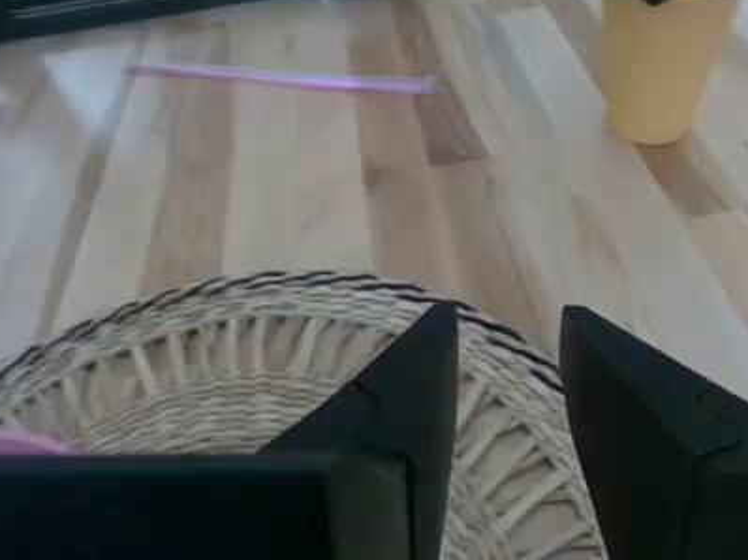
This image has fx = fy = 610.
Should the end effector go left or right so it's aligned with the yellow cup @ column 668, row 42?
Hmm, right.

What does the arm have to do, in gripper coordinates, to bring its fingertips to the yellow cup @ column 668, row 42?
Go 10.1 cm right, 3.4 cm up and 24.1 cm forward.

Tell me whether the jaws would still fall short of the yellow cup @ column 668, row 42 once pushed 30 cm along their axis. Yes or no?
no

